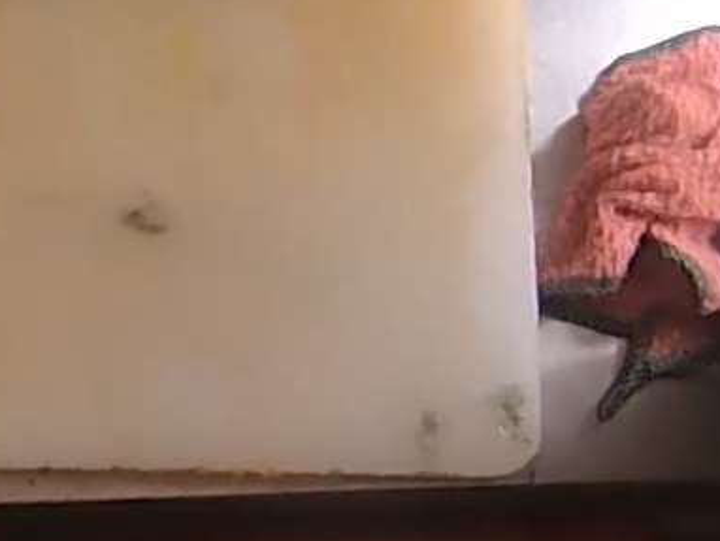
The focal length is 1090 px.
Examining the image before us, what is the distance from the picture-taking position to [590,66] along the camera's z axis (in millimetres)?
503

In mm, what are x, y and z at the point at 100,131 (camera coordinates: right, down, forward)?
(-106, -57, 441)

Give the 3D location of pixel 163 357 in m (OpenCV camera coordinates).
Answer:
(-0.077, 0.034, 0.419)

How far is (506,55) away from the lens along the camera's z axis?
478 mm

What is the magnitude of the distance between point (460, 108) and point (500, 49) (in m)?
0.034

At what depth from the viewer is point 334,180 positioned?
1.460 ft

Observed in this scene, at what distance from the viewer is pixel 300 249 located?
435 millimetres

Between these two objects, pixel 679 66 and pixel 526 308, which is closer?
pixel 526 308

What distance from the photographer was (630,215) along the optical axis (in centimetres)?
45.6

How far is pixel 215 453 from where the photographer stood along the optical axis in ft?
1.338

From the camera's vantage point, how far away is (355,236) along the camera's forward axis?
440 millimetres

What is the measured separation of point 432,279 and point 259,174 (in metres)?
0.082

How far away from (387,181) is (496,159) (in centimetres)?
4.8

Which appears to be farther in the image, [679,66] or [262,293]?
[679,66]

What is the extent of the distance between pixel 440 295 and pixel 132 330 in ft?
0.402

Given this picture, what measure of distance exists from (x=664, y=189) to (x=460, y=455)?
13.7 centimetres

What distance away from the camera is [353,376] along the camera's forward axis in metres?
0.423

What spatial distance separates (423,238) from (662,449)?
0.132 metres

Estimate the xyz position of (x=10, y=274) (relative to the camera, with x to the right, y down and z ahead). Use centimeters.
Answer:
(-13.8, 0.1, 42.3)

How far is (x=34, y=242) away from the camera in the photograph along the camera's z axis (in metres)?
0.427
